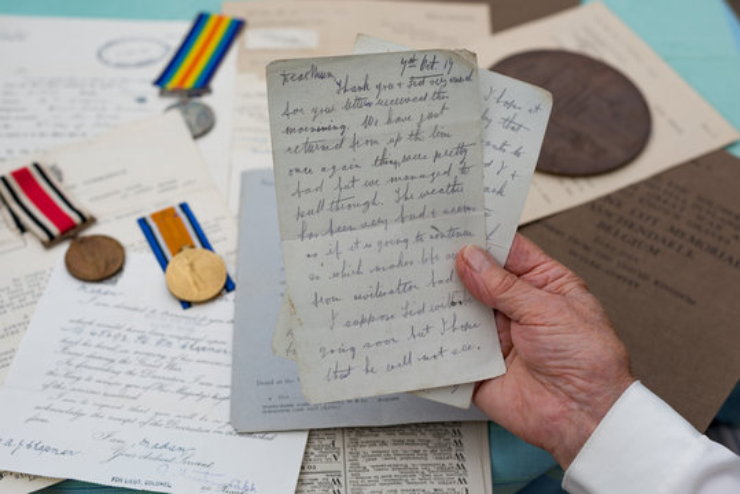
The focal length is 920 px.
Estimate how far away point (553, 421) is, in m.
0.513
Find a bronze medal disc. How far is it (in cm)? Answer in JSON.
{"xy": [584, 111], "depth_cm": 64.7}
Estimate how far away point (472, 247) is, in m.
0.505
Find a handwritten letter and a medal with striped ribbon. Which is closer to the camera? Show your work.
Handwritten letter: at (501, 183), depth ≈ 50.3 cm
Medal with striped ribbon: at (186, 255), depth ≈ 57.3 cm
Compare the depths: 50.3 < 57.3
Answer: handwritten letter
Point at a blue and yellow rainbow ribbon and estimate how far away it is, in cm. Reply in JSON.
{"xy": [199, 52], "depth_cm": 68.3}
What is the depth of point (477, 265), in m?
0.499
